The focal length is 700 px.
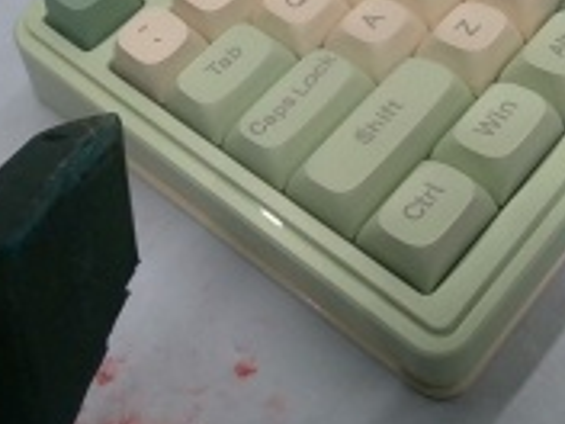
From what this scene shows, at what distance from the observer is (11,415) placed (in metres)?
0.08

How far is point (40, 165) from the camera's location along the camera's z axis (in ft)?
0.30

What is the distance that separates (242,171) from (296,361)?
0.138ft

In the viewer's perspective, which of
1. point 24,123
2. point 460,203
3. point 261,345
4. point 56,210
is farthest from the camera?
point 24,123

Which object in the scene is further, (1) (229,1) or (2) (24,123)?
(2) (24,123)

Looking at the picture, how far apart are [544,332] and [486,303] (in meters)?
0.02

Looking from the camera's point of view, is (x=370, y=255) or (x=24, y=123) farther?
(x=24, y=123)

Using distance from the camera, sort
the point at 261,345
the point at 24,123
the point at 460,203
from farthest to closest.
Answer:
the point at 24,123
the point at 261,345
the point at 460,203

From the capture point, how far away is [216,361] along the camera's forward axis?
0.505 feet

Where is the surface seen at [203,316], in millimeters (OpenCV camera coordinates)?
(-18, 24, 161)

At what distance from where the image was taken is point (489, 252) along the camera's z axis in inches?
5.04

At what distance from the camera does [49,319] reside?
8.3 cm

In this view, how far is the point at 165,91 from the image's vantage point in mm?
160

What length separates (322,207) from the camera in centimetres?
13.7

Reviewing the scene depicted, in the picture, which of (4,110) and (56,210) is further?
(4,110)

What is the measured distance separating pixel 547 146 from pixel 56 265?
3.78 inches

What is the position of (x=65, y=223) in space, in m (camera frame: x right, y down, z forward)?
(-0.026, 0.001, 0.087)

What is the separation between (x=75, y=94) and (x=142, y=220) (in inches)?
1.37

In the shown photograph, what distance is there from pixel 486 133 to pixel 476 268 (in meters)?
0.03

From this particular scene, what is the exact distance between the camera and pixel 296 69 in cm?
15.1

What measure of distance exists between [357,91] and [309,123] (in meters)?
0.01

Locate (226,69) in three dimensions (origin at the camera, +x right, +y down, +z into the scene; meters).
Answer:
(-0.012, -0.031, 0.154)

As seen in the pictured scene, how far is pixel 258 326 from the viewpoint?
6.15 inches
